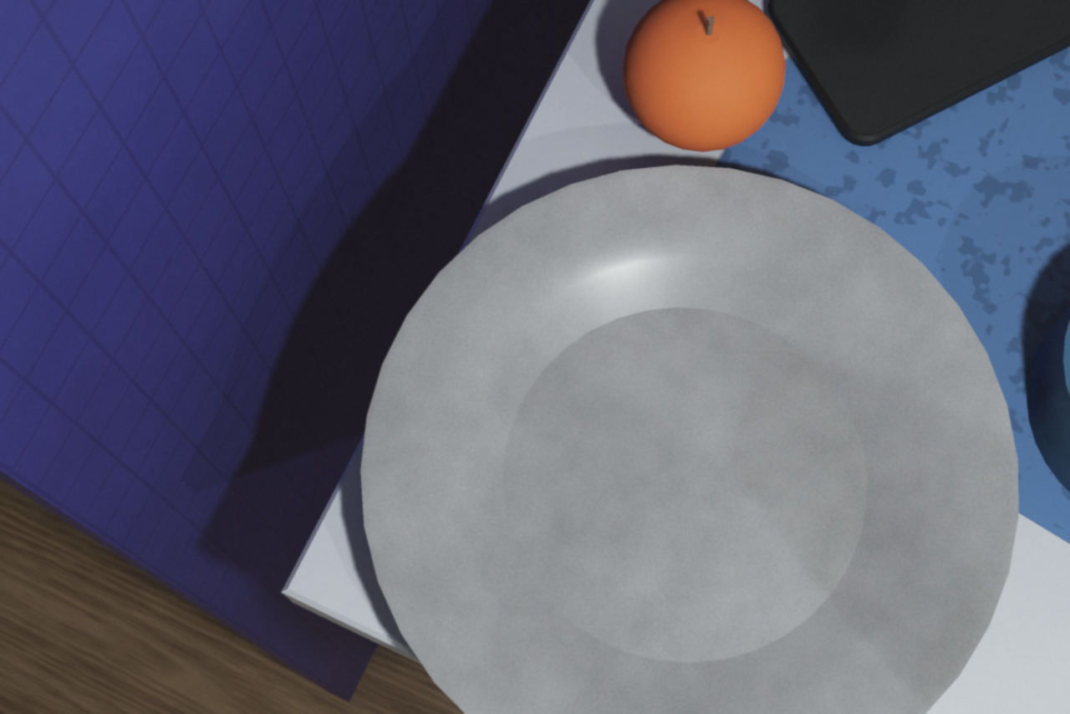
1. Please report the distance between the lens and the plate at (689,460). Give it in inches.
22.9
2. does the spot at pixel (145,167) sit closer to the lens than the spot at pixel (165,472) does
yes
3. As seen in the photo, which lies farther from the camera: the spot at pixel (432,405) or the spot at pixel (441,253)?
spot at pixel (441,253)
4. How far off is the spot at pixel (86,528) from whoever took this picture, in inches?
23.4
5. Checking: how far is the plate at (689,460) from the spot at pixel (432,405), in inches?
3.8
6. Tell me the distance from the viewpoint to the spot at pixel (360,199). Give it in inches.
28.7
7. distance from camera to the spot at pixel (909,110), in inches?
24.3
